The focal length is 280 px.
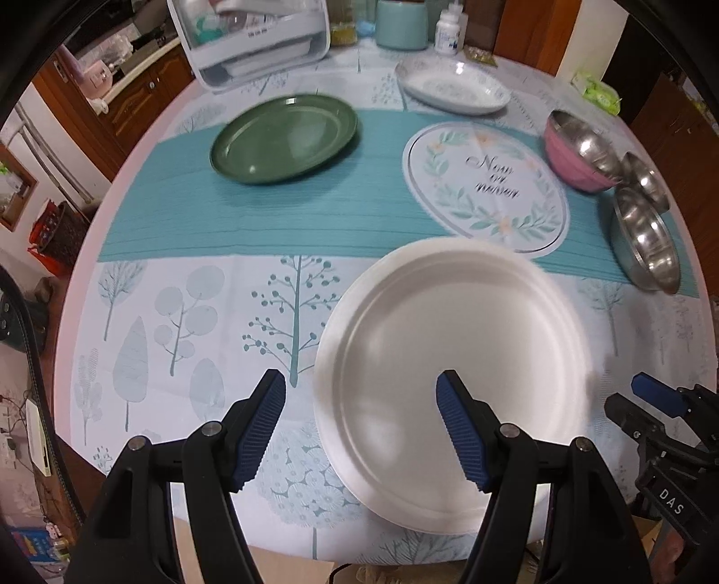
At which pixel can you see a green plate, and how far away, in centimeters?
[284,136], 28.0 centimeters

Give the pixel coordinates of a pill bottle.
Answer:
[446,32]

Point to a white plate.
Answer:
(404,359)

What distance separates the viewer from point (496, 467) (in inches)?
2.43

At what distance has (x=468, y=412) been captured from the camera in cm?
8.3

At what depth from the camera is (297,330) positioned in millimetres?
209

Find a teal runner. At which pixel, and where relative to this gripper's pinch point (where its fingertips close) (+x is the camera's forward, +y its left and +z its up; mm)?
(269, 215), offset (114, 84, 119)

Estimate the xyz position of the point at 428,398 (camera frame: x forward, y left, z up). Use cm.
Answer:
(18.8, -5.1, -6.7)

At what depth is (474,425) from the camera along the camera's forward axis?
7.7cm

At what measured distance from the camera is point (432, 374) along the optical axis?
0.634 feet

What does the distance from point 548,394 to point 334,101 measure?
15.44 inches

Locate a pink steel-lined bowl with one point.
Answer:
(579, 150)

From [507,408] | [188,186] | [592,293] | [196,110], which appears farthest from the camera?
[196,110]

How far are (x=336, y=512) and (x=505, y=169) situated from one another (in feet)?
1.233

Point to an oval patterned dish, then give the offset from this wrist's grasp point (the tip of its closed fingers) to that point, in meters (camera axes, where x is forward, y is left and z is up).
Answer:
[451,85], offset (0.194, -0.152, 0.390)

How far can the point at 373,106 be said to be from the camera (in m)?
0.300

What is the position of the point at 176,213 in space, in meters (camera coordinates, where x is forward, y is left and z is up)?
(0.255, 0.209, 0.105)

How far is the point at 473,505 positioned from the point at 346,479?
0.105m

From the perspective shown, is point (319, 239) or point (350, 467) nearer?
point (350, 467)

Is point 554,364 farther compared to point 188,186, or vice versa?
point 188,186

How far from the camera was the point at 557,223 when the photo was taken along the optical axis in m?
0.235

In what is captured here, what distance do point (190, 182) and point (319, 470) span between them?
0.337 metres

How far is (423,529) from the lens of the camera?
14.0 cm
